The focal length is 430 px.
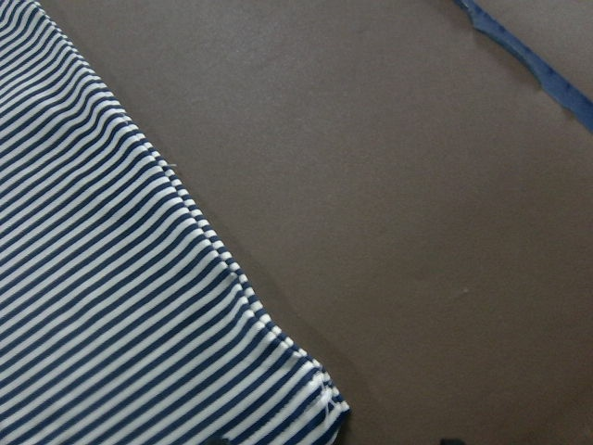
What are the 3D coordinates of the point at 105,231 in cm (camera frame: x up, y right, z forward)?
(-0.5, -8.9, 19.8)

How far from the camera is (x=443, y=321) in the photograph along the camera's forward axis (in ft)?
0.546

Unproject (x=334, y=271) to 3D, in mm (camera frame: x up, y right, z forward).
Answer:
(-21, 15, 178)

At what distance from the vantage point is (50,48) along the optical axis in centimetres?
22.8

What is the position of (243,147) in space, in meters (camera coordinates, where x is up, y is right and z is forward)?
(0.034, -0.025, 0.200)

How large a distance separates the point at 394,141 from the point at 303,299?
0.080 metres

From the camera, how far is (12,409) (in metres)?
0.180

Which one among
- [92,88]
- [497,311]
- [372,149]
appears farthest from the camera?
[92,88]

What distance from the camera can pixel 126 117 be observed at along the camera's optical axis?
0.210 meters

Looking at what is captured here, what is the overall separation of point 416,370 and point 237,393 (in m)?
0.070

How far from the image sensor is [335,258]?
0.180m

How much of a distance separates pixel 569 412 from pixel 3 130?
282mm

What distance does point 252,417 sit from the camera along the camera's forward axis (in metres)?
0.165

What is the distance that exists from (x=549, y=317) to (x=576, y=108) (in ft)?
0.293

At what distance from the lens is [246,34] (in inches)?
8.52

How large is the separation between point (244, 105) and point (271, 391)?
0.129 metres

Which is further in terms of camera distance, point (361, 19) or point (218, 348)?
point (361, 19)

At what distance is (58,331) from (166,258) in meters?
0.057

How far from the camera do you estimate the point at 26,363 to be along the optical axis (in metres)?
0.185

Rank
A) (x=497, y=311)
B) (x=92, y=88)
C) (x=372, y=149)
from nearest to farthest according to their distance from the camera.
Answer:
1. (x=497, y=311)
2. (x=372, y=149)
3. (x=92, y=88)

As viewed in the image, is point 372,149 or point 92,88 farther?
point 92,88

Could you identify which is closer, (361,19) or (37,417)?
(37,417)

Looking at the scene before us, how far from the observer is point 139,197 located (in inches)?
7.65
